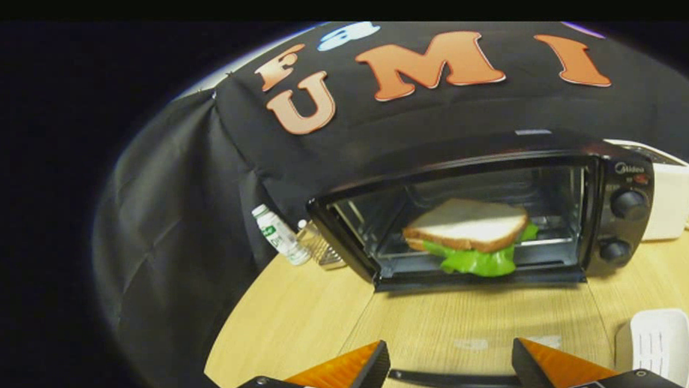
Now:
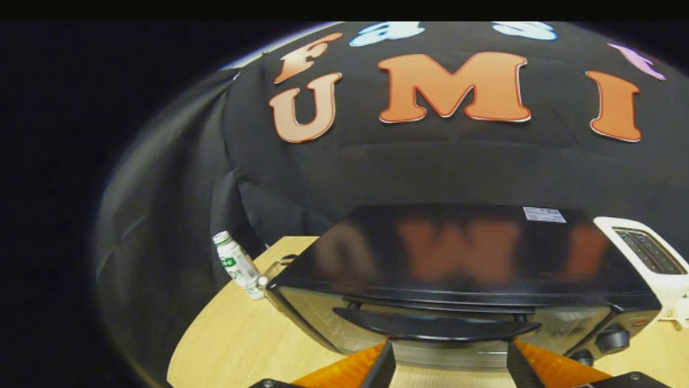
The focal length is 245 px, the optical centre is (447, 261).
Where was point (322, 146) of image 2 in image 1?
[331, 131]
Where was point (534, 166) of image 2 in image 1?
[526, 114]
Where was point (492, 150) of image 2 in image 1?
[485, 105]
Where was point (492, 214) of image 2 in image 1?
[488, 138]
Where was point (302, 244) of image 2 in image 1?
hidden
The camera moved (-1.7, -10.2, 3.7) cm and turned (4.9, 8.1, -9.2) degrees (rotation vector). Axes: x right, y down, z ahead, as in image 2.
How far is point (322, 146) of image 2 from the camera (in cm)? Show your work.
Same point in image 1: (331, 131)
Lens distortion: too large to triangulate
Depth by eye ~ 59.6 cm
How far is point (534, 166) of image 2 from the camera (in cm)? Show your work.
Same point in image 1: (526, 114)
Lens distortion: too large to triangulate
Depth by eye ~ 55.6 cm
